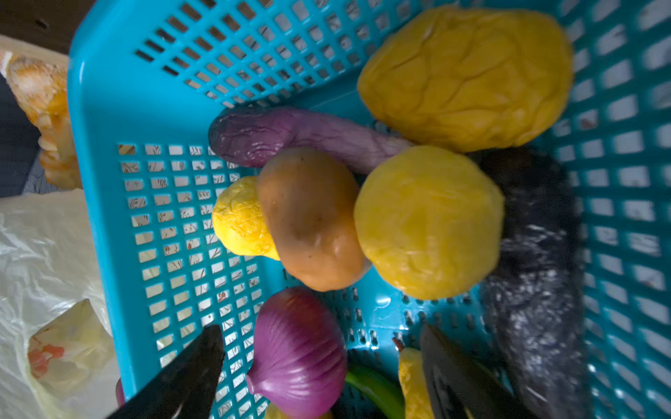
Please report the left/right offset of the purple onion at pixel x=297, y=352 from the gripper. In millimeters, please.
-> 14 mm left
How far laterally do the gripper fingers have to travel to be aligned with the purple eggplant at pixel x=290, y=133 (millimeters)?
-> 18 mm left
How much should the claw move across and up or down to aim at the turquoise basket at pixel x=91, y=145?
A: 127 mm right, 56 mm down
B: 127 mm left, 56 mm up
C: 127 mm left, 56 mm down
D: 127 mm right, 56 mm up
-> B
how far in front of the tool tip is the purple onion at pixel x=297, y=352, along the approach
A: 58 mm
B: 27 mm
-> B
In the direction the fingers point, how far is the turquoise basket at pixel x=91, y=145 ahead of the jaws?
A: 112 mm
B: 69 mm
C: 182 mm
-> B
How much higher or lower than the tool line is the purple eggplant at pixel x=290, y=133, as seen by the wrist camera?
A: 59 mm down
B: 59 mm up
-> B
The purple onion at pixel x=297, y=352: does the gripper go up or down in its camera picture to point straight at it?
A: up
B: down
-> B
